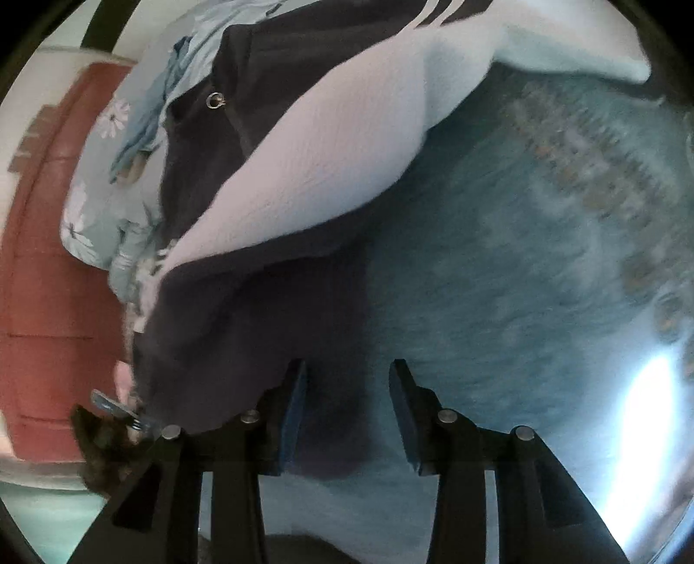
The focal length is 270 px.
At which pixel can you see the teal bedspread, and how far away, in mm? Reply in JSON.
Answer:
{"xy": [499, 269], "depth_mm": 111}

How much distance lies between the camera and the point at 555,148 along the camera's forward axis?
0.293ft

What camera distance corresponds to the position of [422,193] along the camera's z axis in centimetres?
13.5

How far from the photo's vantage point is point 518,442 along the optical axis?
0.214 ft

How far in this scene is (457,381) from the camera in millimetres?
119

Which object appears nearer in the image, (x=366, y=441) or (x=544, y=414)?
(x=544, y=414)

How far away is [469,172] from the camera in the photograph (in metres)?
0.120

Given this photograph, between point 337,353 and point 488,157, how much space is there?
0.450 feet

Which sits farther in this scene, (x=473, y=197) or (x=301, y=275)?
(x=301, y=275)

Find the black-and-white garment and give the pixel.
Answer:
[312, 174]

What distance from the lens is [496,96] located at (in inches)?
4.18

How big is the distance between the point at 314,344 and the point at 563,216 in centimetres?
14.8

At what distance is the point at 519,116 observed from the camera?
0.099 meters

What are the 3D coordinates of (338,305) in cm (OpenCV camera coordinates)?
(-0.5, 0.3, 14.9)

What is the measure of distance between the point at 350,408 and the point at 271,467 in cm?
7.8

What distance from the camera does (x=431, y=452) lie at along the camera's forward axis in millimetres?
73

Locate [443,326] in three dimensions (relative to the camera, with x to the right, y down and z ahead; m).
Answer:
(0.047, 0.013, 0.126)

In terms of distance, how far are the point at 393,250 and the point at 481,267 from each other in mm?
48
